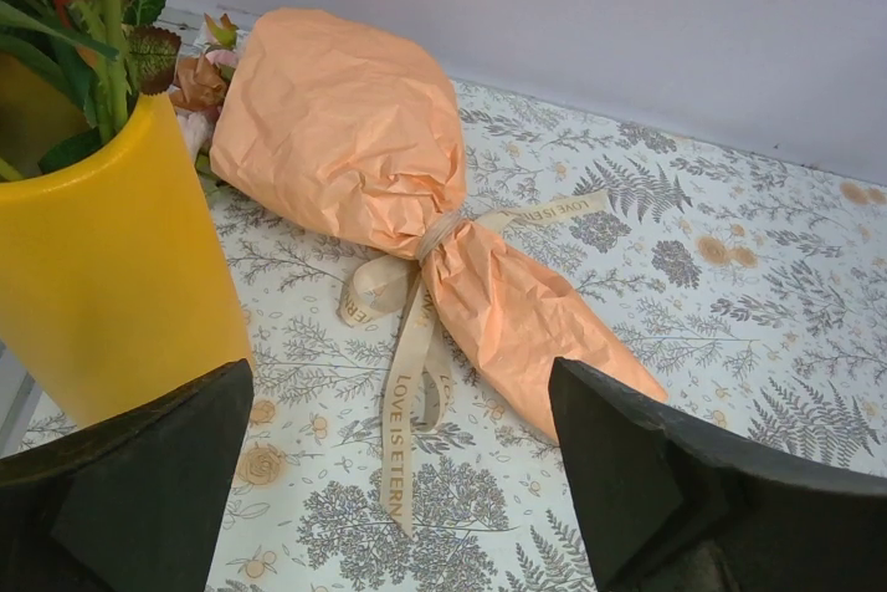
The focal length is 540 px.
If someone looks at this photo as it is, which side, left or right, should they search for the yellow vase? Left.
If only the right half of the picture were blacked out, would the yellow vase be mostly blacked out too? No.
